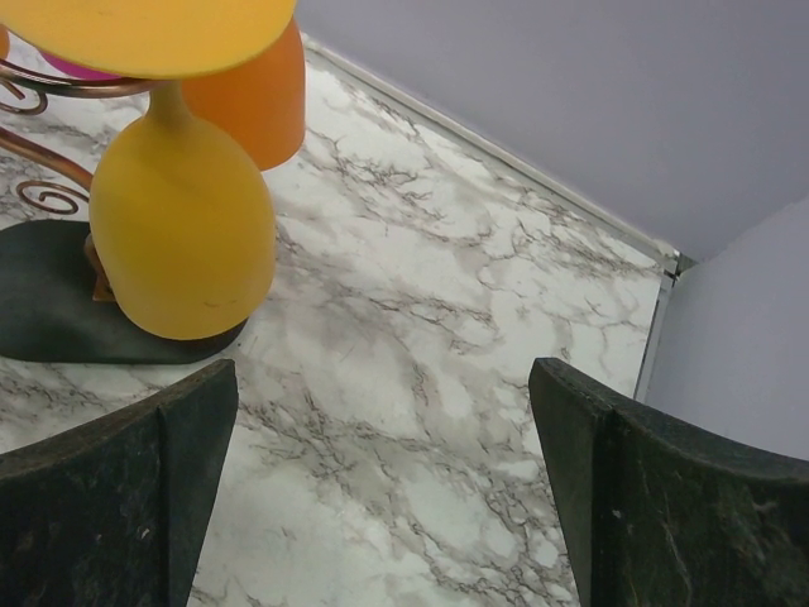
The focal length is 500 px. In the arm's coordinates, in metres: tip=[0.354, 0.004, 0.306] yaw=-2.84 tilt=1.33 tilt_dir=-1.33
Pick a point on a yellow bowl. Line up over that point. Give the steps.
Yellow bowl: pixel (142, 38)
Where the gripper would land: (306, 477)
Offset right in the picture ≈ -0.069 m
Offset up in the picture ≈ 0.060 m
Picture right, in the arm's axes = (cos(yaw), sin(yaw)) = (cos(-2.84), sin(-2.84)) = (-0.955, -0.297)
Picture up, in the arm's axes = (-sin(yaw), cos(yaw)) = (0.297, -0.955)
Move = offset right * picture right + offset up * picture up = -0.069 * (-0.955, -0.297) + 0.060 * (0.297, -0.955) = (0.084, -0.037) m
Target = tip + move = (0.354, 0.004) + (0.084, -0.037) = (0.438, -0.033) m
Length of the move = sqrt(0.084^2 + (-0.037)^2) = 0.092 m
Already lined up (within 0.02 m)? 0.092 >= 0.02, so no
